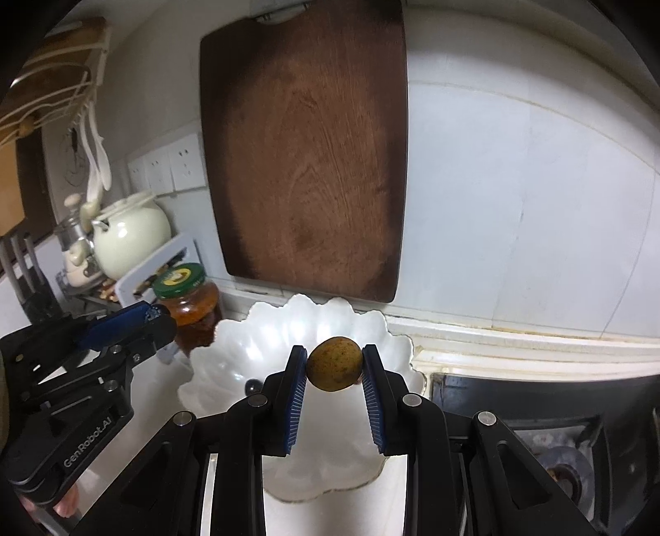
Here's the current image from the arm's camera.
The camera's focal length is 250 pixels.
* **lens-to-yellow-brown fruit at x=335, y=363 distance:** 10.7 centimeters.
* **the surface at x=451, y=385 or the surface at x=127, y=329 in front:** The surface at x=127, y=329.
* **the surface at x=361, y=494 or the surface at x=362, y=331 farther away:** The surface at x=362, y=331.
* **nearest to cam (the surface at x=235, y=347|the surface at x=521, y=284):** The surface at x=521, y=284.
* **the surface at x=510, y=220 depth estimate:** 24.1 centimeters.
